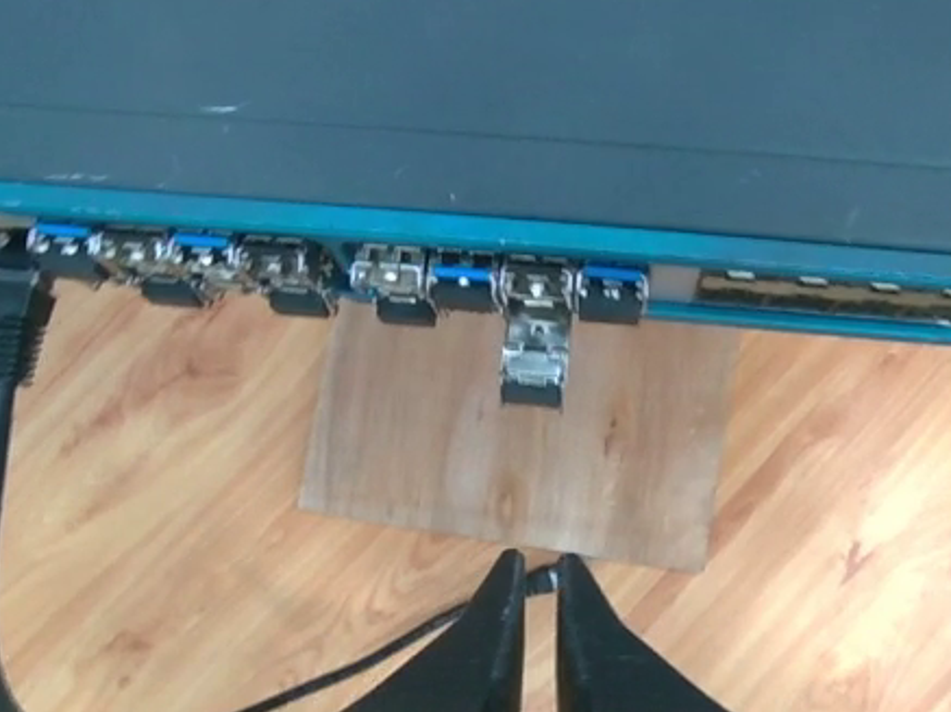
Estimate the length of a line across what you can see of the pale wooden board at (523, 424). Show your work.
Real span ≈ 22.2 cm
Endpoints: (320, 397), (721, 452)
Span in the image = √((721 − 320)² + (452 − 397)²) = 405 px
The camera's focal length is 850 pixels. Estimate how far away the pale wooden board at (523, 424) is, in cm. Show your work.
Distance from the camera = focal length × real span / span in the image = 850 × 22.2 / 405 = 46.6 cm
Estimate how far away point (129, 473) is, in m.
0.485
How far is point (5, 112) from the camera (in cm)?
16.2
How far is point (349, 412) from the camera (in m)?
0.470
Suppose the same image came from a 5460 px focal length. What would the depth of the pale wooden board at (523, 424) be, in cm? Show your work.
Distance from the camera = focal length × real span / span in the image = 5460 × 22.2 / 405 = 299.3 cm
